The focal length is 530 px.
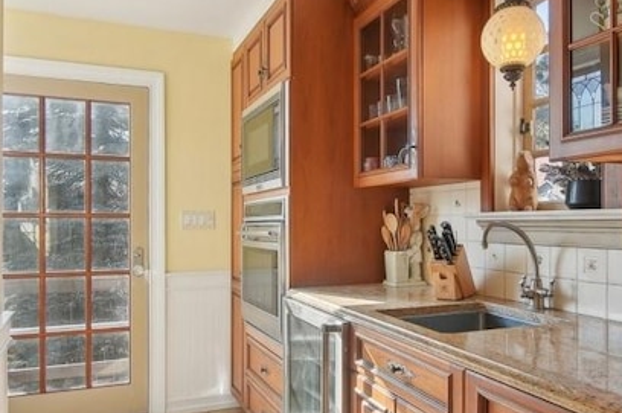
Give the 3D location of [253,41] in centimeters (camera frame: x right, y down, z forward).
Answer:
(-33, -96, 311)

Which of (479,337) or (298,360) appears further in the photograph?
(298,360)

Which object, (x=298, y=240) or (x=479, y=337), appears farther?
(x=298, y=240)

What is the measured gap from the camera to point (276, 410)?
104 inches

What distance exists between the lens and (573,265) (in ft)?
5.55

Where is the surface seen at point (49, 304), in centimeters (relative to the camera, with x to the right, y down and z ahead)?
(-156, 59, 325)

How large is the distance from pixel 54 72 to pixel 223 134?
1.05 metres

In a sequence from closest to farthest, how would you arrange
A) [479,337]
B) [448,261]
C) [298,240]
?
[479,337] → [448,261] → [298,240]

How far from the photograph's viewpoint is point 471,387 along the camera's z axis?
4.12ft

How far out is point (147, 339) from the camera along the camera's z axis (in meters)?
3.42

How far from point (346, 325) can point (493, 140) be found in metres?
0.94

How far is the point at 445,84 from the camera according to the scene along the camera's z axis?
2094 mm

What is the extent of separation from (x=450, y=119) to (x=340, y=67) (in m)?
0.72

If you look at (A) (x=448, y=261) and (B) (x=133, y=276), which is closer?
(A) (x=448, y=261)

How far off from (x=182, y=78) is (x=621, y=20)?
9.24 feet

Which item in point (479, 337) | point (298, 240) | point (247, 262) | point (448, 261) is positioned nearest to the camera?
point (479, 337)

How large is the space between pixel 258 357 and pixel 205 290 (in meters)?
0.76

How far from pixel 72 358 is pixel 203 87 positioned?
189cm

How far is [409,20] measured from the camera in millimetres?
2137

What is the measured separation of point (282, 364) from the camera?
2500mm

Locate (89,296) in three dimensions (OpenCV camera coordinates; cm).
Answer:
(-136, 56, 333)

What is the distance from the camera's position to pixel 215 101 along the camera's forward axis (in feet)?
11.8

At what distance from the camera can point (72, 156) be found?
3.31m
